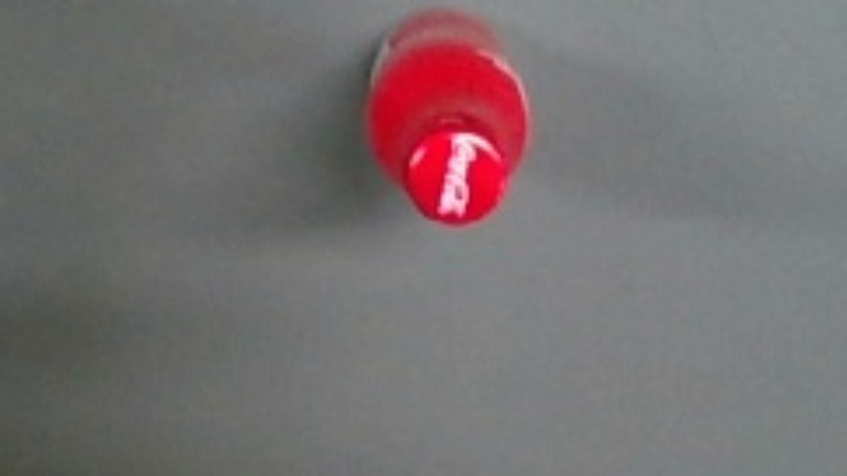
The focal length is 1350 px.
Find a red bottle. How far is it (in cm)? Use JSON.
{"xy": [449, 120], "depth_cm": 36.8}
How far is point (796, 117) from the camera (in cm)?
54.3
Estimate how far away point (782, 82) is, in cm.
53.9
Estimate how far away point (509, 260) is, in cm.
56.3
